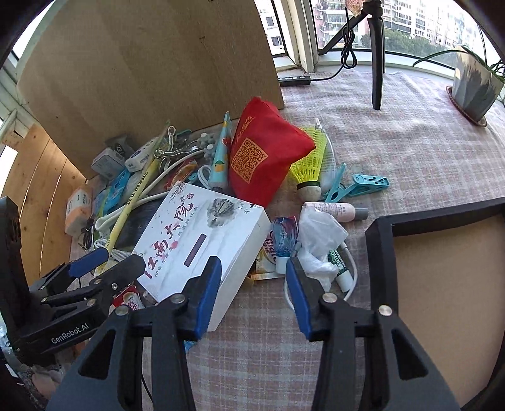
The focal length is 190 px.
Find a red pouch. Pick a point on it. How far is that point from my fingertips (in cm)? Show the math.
Where the fingertips would meet: at (254, 264), depth ≈ 12.9 cm
Red pouch: at (267, 144), depth ≈ 17.7 cm
Forward = object depth - fingertip depth = 17.7 - 12.9 = 4.8 cm
Right of the fingertips ≈ 1.2 cm
Down from the fingertips ≈ -9.8 cm
Distance = √(forward² + right² + down²) = √(4.8² + 1.2² + (-9.8)²) = 11.0 cm
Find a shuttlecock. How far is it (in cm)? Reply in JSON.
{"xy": [305, 170], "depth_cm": 20.3}
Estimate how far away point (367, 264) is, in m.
0.174
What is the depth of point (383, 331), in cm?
5.1
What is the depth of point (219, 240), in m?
0.161
